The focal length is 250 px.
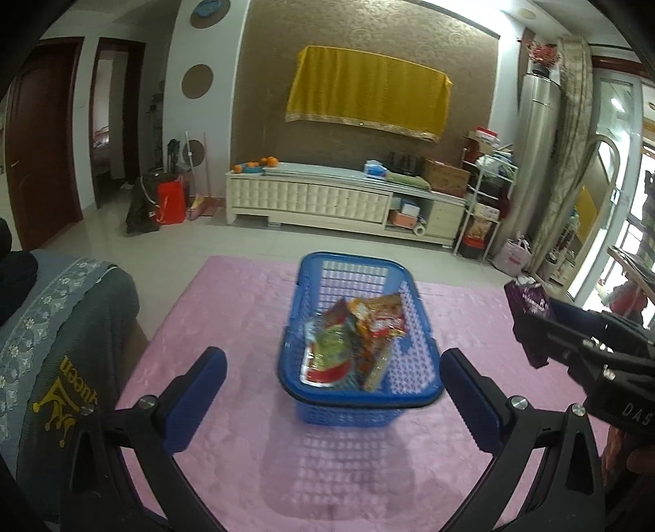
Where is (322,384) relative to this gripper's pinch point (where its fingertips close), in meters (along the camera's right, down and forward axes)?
(-0.011, 0.100, 0.157)

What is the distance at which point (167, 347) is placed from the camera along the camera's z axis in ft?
1.12

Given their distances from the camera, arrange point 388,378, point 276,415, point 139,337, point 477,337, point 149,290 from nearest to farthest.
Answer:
point 276,415 → point 388,378 → point 477,337 → point 139,337 → point 149,290

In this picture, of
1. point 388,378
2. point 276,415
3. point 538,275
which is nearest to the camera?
point 276,415

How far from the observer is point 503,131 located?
1.46 m

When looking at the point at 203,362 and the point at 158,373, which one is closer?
the point at 203,362

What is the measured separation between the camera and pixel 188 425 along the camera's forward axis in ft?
0.22

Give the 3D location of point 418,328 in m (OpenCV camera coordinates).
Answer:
(0.115, 0.071, 0.310)

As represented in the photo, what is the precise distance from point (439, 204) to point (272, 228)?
1.17m

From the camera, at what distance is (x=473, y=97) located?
1.37 meters

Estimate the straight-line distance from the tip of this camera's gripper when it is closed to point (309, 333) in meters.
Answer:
0.26

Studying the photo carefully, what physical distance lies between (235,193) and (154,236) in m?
0.66

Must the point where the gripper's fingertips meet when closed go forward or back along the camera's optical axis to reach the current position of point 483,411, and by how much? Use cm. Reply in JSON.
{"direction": "back", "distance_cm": 6.6}

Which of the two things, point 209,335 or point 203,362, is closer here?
point 203,362

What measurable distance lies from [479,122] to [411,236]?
115.7cm

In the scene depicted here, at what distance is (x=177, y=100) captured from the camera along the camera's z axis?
4.423 feet

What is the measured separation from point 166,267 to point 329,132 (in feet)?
4.65

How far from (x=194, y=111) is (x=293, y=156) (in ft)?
3.00

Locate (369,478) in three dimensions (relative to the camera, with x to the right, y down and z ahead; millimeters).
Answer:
(46, 249, 228)

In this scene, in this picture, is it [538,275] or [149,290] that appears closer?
[149,290]

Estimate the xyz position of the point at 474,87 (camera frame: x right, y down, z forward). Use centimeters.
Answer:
(112.2, -146.3, 131.6)

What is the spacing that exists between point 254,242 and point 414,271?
3.262 ft

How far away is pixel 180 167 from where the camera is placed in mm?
1561

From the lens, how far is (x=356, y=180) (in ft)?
4.94

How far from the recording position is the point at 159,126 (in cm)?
208.4

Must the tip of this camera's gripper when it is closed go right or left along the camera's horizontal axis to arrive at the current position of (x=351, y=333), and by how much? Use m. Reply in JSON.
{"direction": "right", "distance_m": 0.029}

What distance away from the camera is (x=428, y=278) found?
4.680ft
